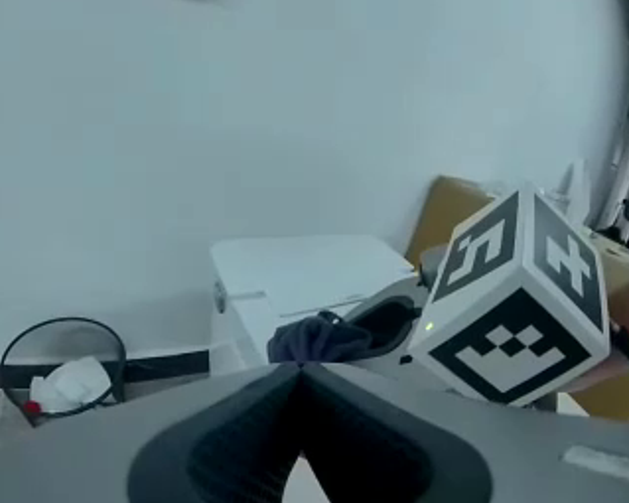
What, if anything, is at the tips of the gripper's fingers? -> A dark blue, crumpled piece of fabric is at the fingertips.
Give an estimate of the distance between the spot at (300, 267) and the point at (509, 393). [centimeters] -> Best guess: 38.2 cm.
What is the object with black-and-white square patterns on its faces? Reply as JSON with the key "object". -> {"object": "cube with fiducial markers"}
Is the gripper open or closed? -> The gripper looks closed, with its fingertips meeting.
